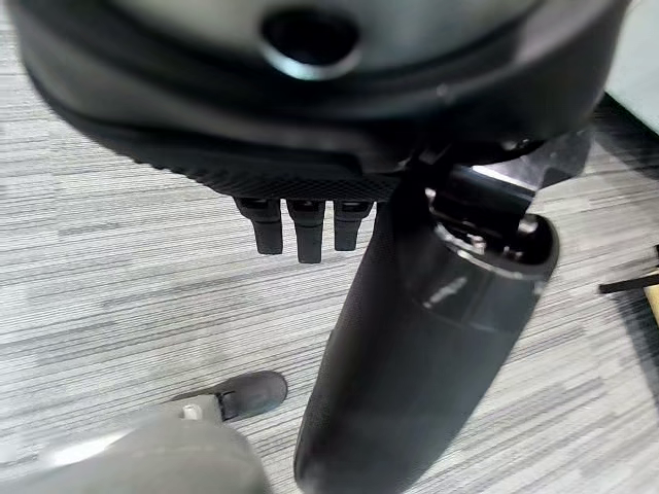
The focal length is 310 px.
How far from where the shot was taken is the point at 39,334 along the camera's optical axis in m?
0.469

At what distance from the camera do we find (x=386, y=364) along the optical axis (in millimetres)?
67

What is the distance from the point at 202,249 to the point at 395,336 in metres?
0.547

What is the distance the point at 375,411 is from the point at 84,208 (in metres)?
0.633

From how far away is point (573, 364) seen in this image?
702 millimetres

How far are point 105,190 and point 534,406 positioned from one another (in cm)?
92.1

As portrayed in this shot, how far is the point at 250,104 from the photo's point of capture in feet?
0.160

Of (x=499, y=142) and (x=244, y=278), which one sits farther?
(x=244, y=278)

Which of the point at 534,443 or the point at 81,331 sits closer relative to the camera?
the point at 81,331

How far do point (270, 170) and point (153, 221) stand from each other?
0.566 metres

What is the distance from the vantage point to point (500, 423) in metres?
0.635

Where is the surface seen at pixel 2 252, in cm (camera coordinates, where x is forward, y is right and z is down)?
(47.4, -52.7, -1.1)

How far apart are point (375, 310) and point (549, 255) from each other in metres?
0.035

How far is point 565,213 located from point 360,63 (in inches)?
36.02

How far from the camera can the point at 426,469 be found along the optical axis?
0.263 feet

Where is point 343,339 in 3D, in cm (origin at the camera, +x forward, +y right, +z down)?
(7.7, 0.0, 2.0)

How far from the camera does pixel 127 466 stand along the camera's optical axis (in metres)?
0.216

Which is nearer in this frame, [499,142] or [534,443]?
[499,142]

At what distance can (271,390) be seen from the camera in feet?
1.598

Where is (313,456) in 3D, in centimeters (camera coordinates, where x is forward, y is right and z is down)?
(9.0, -0.9, 5.7)

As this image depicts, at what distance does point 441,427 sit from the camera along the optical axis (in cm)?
7.0

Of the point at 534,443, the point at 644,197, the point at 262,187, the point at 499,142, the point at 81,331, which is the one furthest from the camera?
the point at 644,197

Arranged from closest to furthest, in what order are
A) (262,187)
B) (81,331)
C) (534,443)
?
1. (262,187)
2. (81,331)
3. (534,443)
